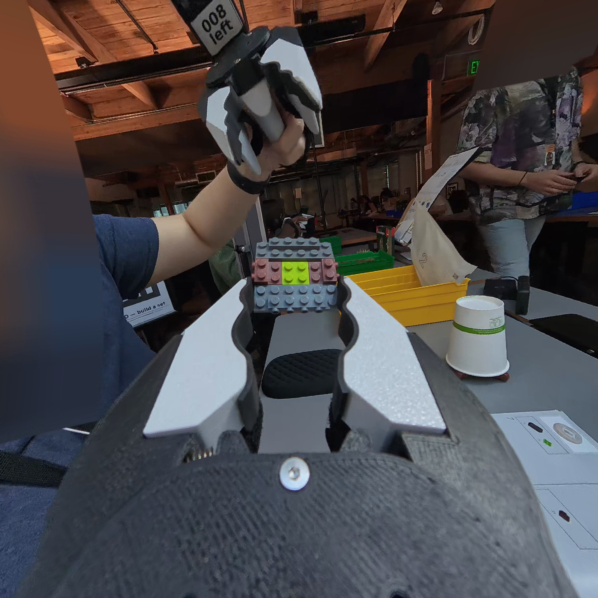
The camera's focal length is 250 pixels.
The upturned paper cup seen at (477, 336) or point (401, 49), which one's closer?
a. point (401, 49)
b. the upturned paper cup seen at (477, 336)
=> b
the depth at the small assembly seen at (295, 278)?
a. 95 mm
b. 149 mm
=> b
Need depth of point (488, 336) from the camera.
a. 384 mm
b. 238 mm
=> a
Less than 170 mm between the lens and point (340, 407)?
a. Yes
b. No
=> a
Let me know the depth of point (520, 512).
a. 99 mm
b. 11 mm
c. 23 mm
d. 48 mm
=> d
Let me check the distance from point (520, 512) to point (401, 49).
a. 3473 mm
b. 6166 mm
=> b
At what distance from the camera does point (287, 225) appear?
a. 551 mm
b. 1816 mm
c. 3296 mm
d. 1000 mm
=> d
Would you say point (412, 2) sits under 2500 mm away from the camera?
a. Yes
b. No
=> b
